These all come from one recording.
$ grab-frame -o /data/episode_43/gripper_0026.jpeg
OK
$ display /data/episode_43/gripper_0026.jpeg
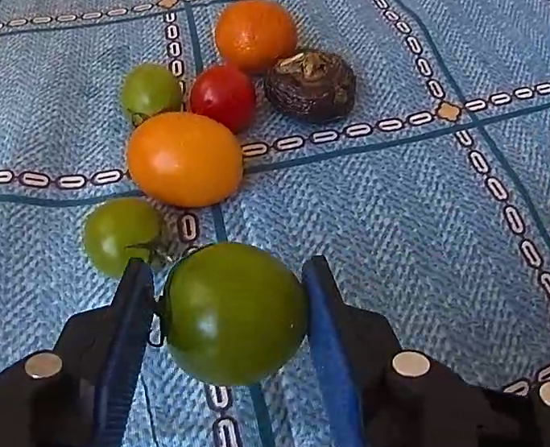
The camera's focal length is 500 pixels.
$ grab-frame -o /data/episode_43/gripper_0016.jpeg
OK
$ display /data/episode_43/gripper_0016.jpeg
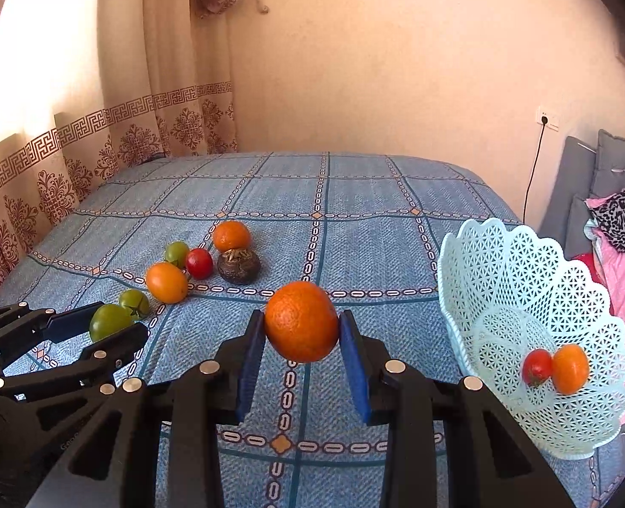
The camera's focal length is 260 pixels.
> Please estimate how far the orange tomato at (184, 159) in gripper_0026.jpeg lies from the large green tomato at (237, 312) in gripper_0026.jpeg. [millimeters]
approx. 84 mm
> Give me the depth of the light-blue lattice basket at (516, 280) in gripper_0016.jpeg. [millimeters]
approx. 198 mm
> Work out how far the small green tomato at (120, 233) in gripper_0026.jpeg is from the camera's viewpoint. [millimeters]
approx. 158 mm
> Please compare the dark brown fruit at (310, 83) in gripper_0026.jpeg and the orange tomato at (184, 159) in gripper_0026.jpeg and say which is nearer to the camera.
the orange tomato
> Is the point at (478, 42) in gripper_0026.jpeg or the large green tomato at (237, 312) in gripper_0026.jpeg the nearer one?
the large green tomato at (237, 312) in gripper_0026.jpeg
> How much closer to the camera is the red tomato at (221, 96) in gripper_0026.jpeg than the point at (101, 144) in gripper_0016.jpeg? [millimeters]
225 mm
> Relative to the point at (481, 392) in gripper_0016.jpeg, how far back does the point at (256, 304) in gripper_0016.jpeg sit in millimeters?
approx. 159 mm
